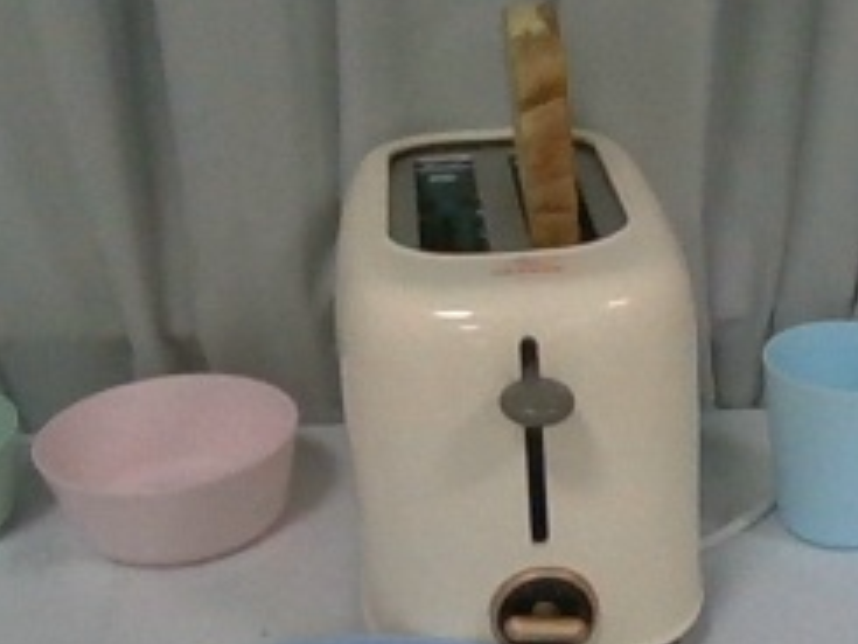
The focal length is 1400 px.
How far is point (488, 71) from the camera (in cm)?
63.0
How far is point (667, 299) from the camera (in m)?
0.485
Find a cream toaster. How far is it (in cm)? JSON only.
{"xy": [513, 372], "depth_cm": 47.1}
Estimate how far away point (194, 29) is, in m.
0.601
